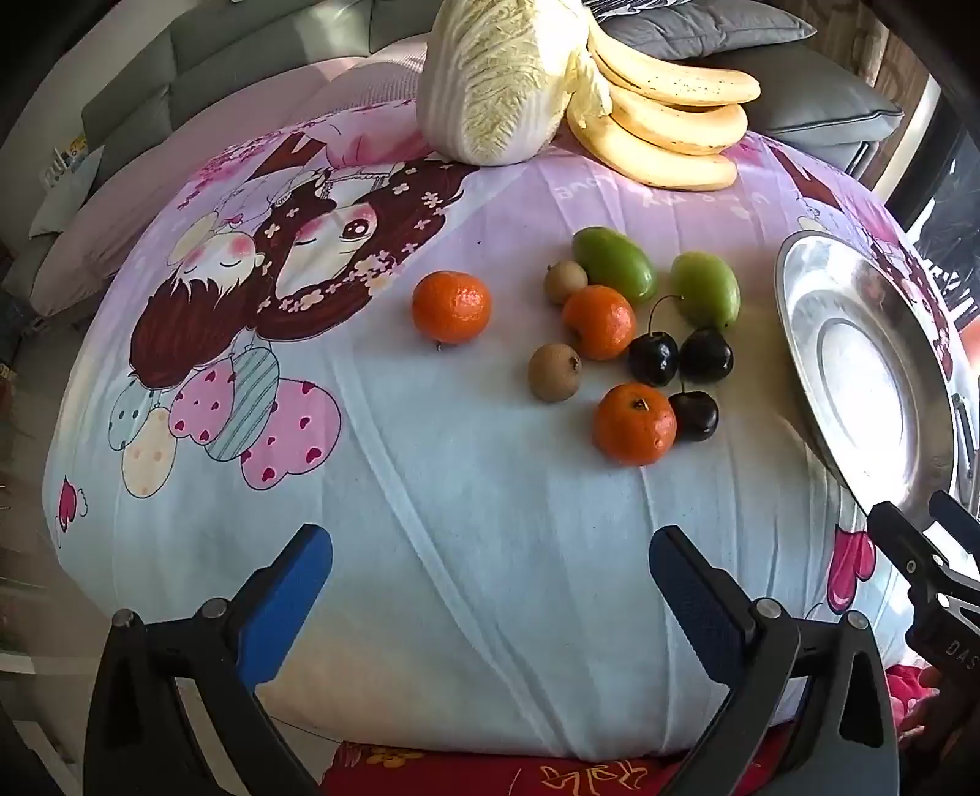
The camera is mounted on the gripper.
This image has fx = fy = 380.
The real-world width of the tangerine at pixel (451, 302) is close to 1.5 in.
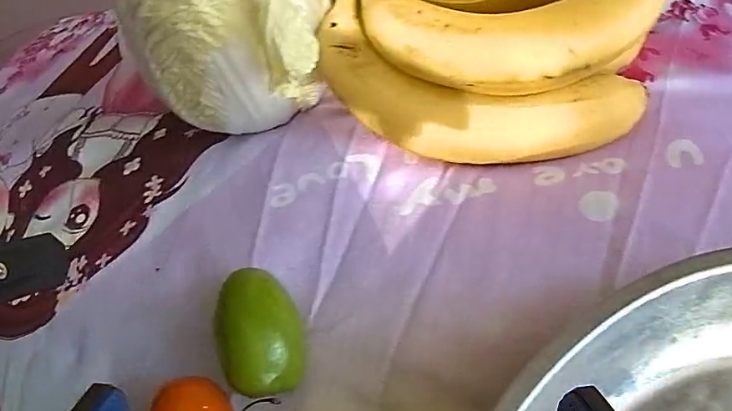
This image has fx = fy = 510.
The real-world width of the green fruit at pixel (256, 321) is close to 1.3 in.
